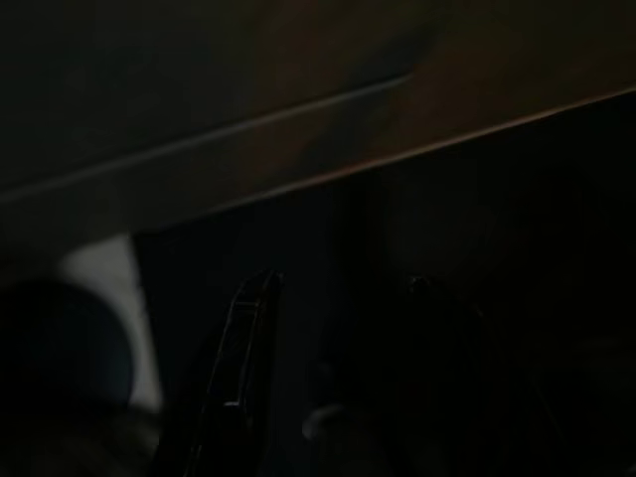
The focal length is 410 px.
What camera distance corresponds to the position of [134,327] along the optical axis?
2.383 feet

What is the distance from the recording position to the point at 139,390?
0.710 metres

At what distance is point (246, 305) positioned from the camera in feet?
0.280

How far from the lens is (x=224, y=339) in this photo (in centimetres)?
7.9

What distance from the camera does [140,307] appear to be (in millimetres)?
734

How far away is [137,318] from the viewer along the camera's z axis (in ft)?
2.391

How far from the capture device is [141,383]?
0.713 meters

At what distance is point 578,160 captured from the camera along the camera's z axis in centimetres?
84.3

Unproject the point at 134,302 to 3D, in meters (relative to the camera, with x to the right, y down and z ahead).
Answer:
(-0.346, 0.125, 0.732)

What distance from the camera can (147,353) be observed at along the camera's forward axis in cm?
72.1
